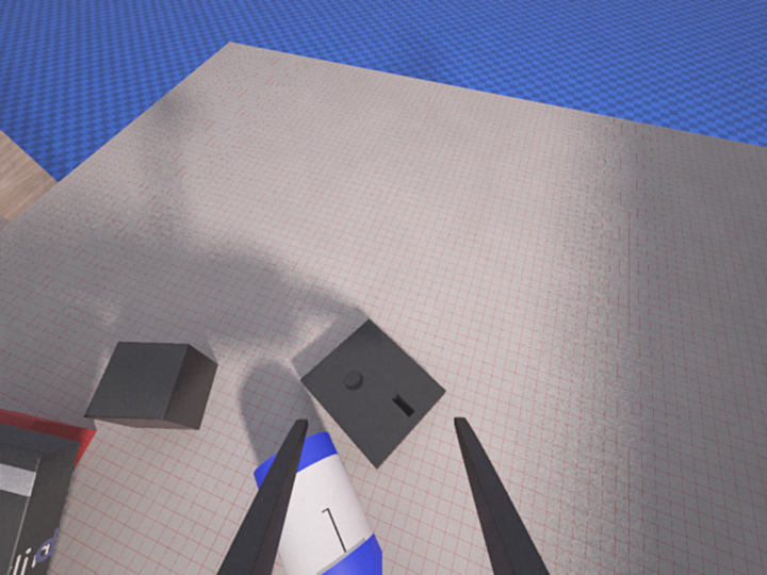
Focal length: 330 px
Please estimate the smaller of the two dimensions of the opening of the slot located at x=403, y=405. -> About 6 mm.
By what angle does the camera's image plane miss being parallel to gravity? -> About 60°.
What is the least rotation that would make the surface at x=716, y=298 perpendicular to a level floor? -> About 90°.
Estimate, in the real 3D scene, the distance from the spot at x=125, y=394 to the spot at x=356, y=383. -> About 146 mm.
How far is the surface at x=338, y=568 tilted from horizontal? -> About 11°.
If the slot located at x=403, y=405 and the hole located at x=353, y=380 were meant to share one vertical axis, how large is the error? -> About 40 mm.
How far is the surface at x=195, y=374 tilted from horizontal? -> About 90°.
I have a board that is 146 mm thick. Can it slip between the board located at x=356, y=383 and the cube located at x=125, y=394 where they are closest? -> Nope.
